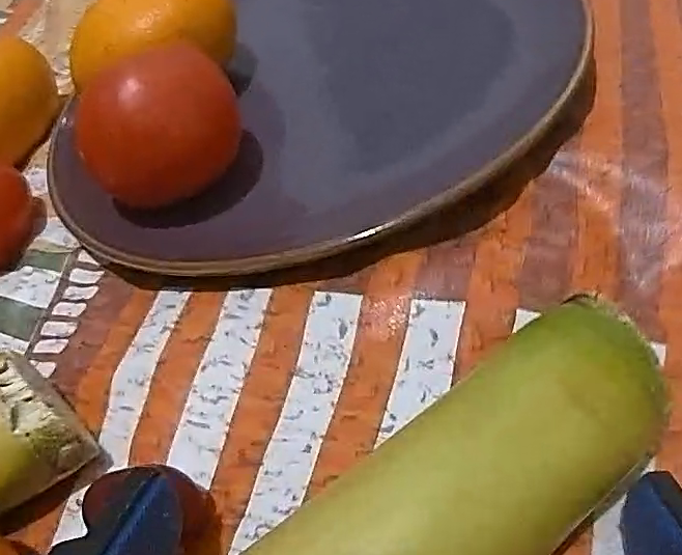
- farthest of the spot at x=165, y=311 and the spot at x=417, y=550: spot at x=165, y=311
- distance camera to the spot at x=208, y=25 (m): 0.20
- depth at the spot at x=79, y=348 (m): 0.17
